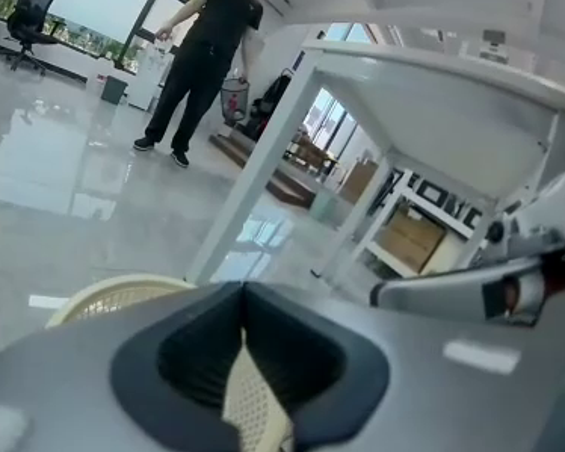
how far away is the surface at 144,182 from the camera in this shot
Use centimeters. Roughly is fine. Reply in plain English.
Seen from the camera, the surface at 144,182 lies at a depth of 100 cm.
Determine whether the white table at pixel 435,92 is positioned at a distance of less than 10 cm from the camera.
Nope.
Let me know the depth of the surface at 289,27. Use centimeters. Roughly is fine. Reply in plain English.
The surface at 289,27 has a depth from the camera of 326 cm.
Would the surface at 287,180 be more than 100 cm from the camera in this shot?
Yep.
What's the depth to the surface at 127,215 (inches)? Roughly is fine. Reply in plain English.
The surface at 127,215 lies at roughly 29 in from the camera.
